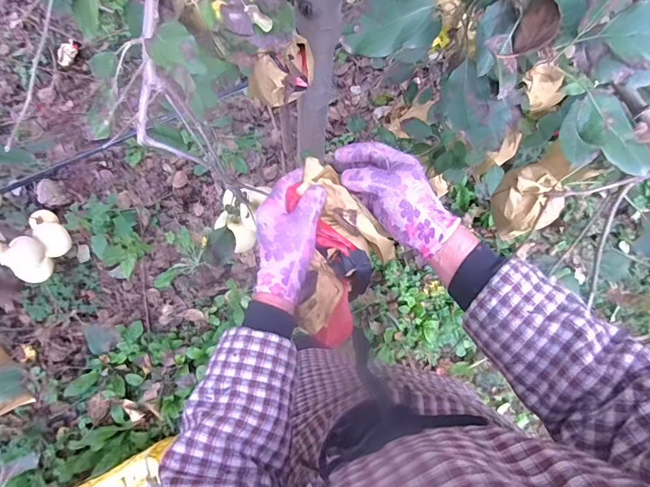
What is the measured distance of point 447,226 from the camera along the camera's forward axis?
0.392 metres

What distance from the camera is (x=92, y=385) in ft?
3.869

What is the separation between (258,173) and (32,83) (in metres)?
1.037

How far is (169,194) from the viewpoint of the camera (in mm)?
1411

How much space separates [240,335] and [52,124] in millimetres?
1598

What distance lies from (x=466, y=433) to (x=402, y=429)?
0.337ft

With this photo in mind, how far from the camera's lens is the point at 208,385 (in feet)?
1.215

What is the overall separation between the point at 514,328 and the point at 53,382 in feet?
4.314

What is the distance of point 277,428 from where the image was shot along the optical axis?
36.3 cm

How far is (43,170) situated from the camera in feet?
4.718

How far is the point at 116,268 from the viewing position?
134.6 cm

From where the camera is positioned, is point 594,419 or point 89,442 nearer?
point 594,419

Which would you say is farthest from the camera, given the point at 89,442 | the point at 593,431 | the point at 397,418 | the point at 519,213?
the point at 89,442

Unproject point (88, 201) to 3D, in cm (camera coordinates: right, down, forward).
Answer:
(-82.2, -14.6, 133.8)

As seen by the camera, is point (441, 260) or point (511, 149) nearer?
point (441, 260)

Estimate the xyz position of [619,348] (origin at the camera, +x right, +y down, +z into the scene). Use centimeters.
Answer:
(25.6, 9.2, 33.5)

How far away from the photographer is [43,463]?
110.6cm

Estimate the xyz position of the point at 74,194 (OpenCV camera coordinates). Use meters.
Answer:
(-0.885, -0.173, 1.360)

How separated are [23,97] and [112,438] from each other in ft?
4.568

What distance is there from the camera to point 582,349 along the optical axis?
0.331 meters

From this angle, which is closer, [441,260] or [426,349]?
[441,260]

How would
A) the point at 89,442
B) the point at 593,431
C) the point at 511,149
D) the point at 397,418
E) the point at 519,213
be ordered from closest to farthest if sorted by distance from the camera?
1. the point at 593,431
2. the point at 397,418
3. the point at 519,213
4. the point at 511,149
5. the point at 89,442

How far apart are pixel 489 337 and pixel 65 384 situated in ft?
4.147
